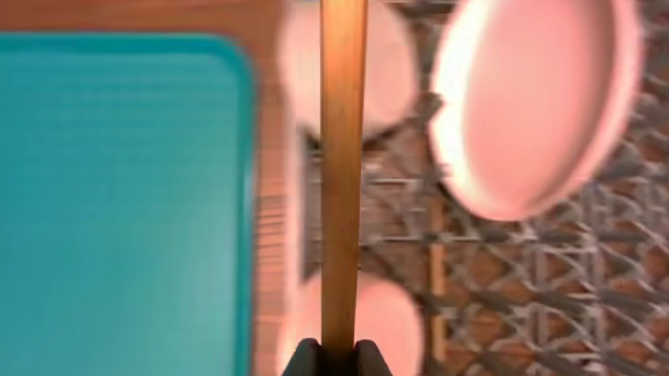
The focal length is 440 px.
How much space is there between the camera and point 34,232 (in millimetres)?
411

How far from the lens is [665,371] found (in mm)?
376

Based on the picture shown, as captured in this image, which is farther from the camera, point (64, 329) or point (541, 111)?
point (64, 329)

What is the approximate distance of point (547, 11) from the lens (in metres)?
0.295

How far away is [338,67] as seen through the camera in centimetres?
6.9

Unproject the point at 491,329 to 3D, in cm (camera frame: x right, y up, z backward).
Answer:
(14.0, -12.6, -39.1)

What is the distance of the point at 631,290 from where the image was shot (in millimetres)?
388

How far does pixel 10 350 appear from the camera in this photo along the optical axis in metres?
0.397

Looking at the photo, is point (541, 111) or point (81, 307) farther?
point (81, 307)

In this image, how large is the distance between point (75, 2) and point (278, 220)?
0.298m

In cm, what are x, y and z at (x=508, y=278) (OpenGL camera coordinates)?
(15.7, -8.2, -39.5)

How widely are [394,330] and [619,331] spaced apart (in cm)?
22.3

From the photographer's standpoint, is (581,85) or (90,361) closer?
(581,85)

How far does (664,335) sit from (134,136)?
1.689 ft

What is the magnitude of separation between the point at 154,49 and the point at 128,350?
0.284 m

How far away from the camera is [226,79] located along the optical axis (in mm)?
428

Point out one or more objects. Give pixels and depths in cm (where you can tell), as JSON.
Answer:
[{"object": "pink plate", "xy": [537, 89], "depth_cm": 29.7}, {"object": "wooden chopstick", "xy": [339, 164]}]

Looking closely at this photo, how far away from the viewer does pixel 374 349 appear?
0.087m
